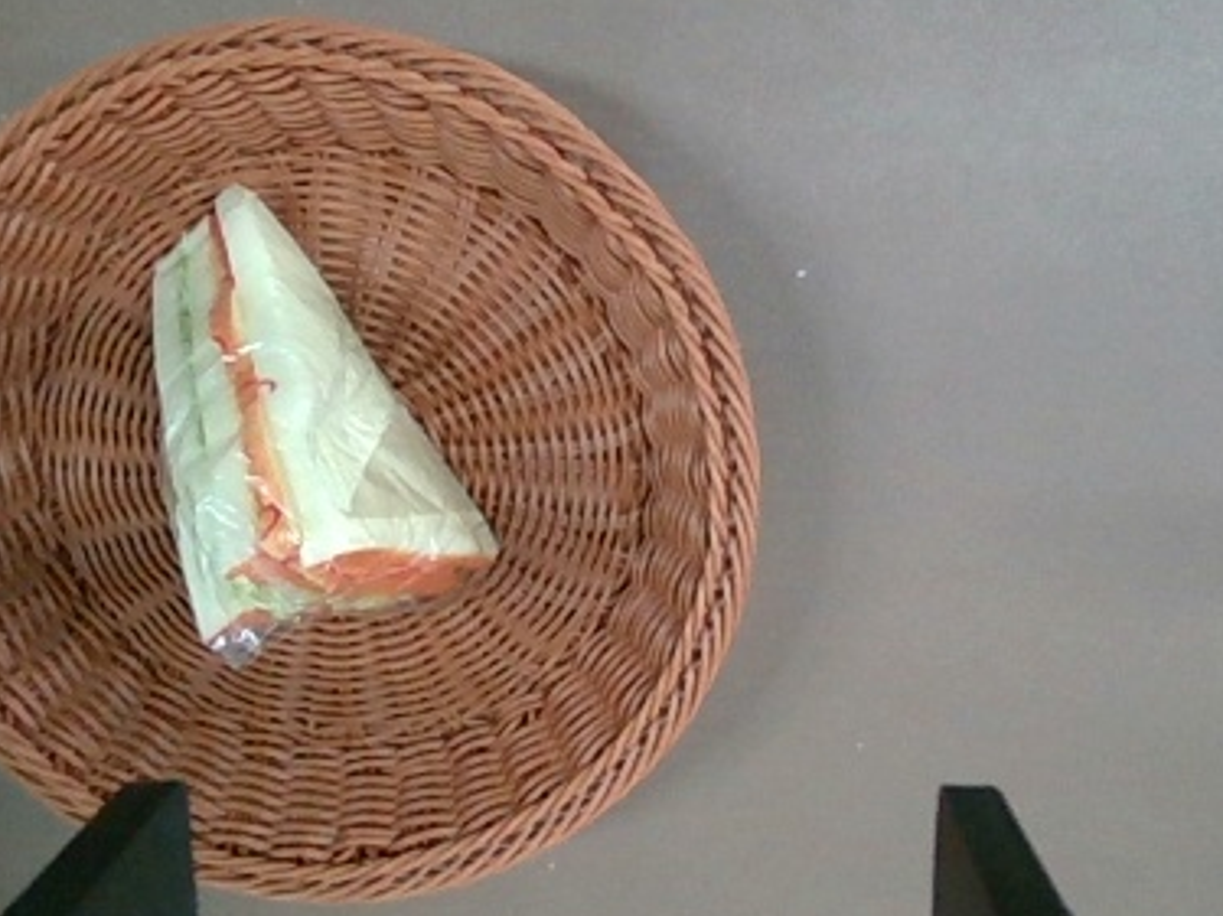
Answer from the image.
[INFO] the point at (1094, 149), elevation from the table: 0.000 m
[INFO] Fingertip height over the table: 0.296 m
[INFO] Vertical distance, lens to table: 0.447 m
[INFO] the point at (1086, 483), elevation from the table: 0.000 m
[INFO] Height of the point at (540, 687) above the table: 0.017 m
